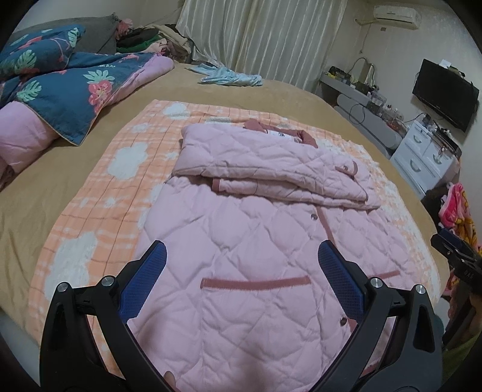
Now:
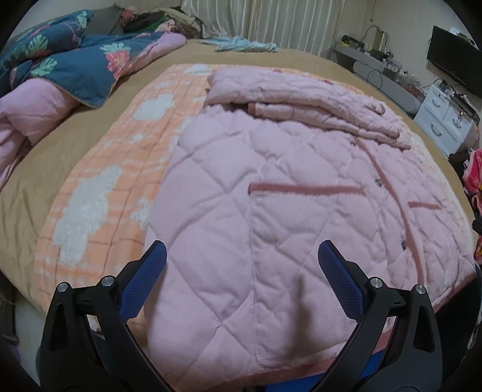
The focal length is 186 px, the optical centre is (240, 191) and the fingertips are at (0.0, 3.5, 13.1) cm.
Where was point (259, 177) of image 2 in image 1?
[211, 272]
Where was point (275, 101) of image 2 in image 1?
[239, 177]
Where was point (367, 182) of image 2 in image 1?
[314, 269]
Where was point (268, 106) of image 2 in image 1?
[232, 182]
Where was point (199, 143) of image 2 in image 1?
[162, 233]
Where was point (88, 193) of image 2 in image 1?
[70, 256]
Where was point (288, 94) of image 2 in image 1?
[253, 171]
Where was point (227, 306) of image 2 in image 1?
[183, 368]
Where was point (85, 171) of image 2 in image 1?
[65, 229]
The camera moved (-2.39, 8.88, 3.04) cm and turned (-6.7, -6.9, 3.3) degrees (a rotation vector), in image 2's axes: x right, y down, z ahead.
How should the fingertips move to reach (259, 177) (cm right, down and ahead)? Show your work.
Same point in image 1: (211, 272)
Lens distortion: too large to triangulate
Depth by eye ≈ 19.2 cm
Right of the camera = (x − centre x) × depth / focal length = (259 − 240) × 19.2 / 186 = 2.0 cm
Down from the camera = (y − centre y) × depth / focal length = (177 − 191) × 19.2 / 186 = -1.4 cm
Offset = (right, down, depth) − fingertips = (2.0, -1.4, 19.2) − (0.0, 3.5, 13.1) = (2.0, -4.9, 6.1) cm
Between the fingers? no
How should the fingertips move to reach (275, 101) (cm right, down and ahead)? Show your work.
Same point in image 1: (239, 177)
Lens distortion: too large to triangulate
Depth by eye ≈ 28.3 cm
Right of the camera ≈ 5.8 cm
Down from the camera ≈ -15.2 cm
Offset = (right, down, depth) − fingertips = (5.8, -15.2, 28.3) − (0.0, 3.5, 13.1) = (5.8, -18.7, 15.2) cm
Between the fingers? no
